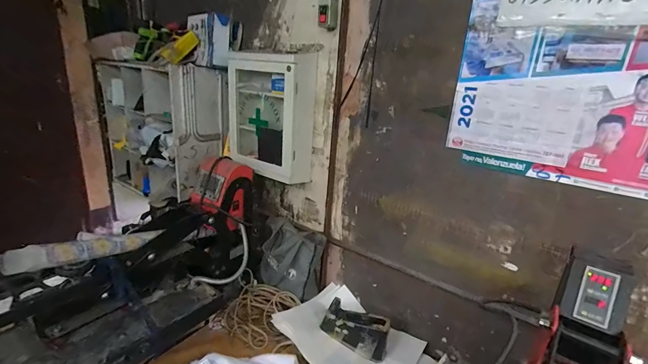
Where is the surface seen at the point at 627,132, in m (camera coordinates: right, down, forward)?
(0.605, -0.099, 0.640)

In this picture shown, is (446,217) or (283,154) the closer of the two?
(446,217)

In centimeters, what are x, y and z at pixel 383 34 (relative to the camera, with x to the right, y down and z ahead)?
(16.2, -40.1, 86.9)

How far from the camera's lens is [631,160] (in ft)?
2.114

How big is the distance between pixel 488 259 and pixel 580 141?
0.351 metres

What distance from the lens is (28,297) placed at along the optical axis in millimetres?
748

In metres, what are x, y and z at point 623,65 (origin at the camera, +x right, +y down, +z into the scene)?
(0.583, -0.228, 0.625)

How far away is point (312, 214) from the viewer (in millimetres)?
1169

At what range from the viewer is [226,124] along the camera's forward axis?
1.244 m

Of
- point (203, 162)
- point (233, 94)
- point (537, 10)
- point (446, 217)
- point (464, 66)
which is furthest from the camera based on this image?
point (203, 162)

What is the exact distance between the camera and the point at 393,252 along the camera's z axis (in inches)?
39.94

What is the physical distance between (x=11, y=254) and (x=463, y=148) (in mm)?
1030

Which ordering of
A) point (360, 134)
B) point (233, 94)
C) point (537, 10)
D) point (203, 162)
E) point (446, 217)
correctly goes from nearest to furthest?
point (537, 10) < point (446, 217) < point (360, 134) < point (233, 94) < point (203, 162)

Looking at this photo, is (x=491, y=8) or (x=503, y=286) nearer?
(x=491, y=8)

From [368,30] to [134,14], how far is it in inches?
44.05

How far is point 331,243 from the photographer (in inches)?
44.89

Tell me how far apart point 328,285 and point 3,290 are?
89.0 cm

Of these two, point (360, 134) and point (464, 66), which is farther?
point (360, 134)

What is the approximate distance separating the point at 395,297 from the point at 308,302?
28.8cm

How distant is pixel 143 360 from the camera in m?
0.765

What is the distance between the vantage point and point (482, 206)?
83.2 cm

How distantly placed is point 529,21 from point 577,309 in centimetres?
59.1

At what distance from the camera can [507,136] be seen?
763 mm
